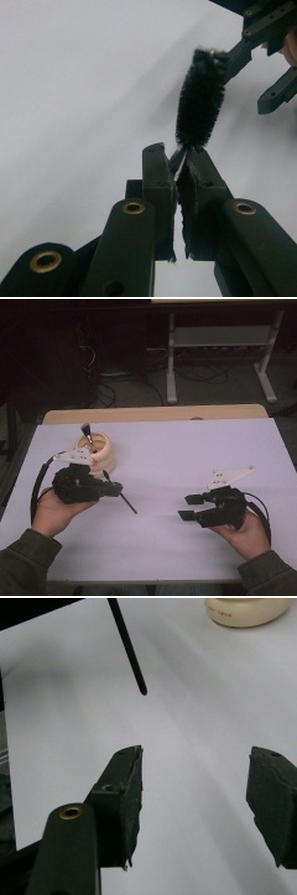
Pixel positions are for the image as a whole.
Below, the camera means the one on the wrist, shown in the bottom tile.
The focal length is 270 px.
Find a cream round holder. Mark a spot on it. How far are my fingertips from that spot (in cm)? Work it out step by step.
Where the fingertips would meet: at (190, 762), depth: about 11.2 cm
Cream round holder: at (244, 613), depth: about 29.6 cm
Ahead = object depth - fingertip depth = 29.6 - 11.2 = 18.4 cm
Right of the fingertips: about 7.4 cm
Down from the fingertips: about -15.3 cm
Distance = sqrt(ahead^2 + right^2 + down^2) = sqrt(18.4^2 + 7.4^2 + (-15.3)^2) = 25.0 cm
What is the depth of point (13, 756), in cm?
26.8
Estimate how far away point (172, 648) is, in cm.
32.3
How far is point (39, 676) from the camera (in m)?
0.35
